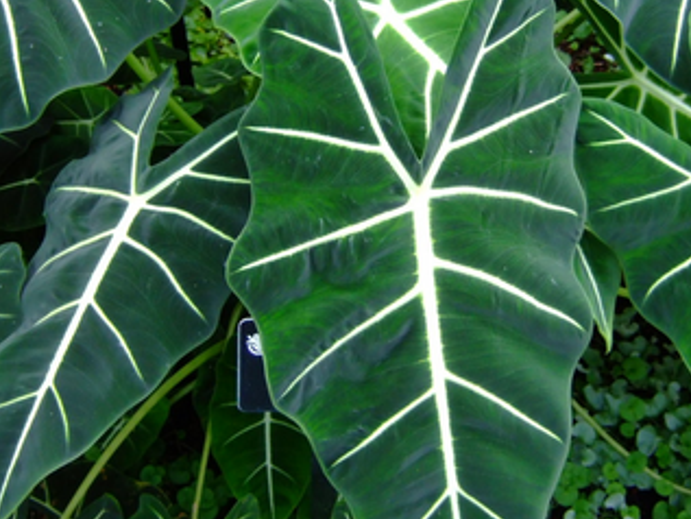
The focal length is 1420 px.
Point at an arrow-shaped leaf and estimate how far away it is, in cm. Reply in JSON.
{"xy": [419, 275], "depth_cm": 81.5}
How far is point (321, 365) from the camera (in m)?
0.807
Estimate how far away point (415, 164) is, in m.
0.838
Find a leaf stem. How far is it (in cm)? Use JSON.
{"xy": [205, 450], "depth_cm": 113.8}
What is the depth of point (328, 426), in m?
0.792
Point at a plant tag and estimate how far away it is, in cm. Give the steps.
Location: (251, 371)
Edge pixels: (247, 317), (256, 413)
Size in the image = √((256 - 247)² + (413 - 317)²) = 96 px
True size ≈ 6.4 cm
Distance from the camera = focal length × true size / size in the image = 1420 × 6.4 / 96 = 94.7 cm
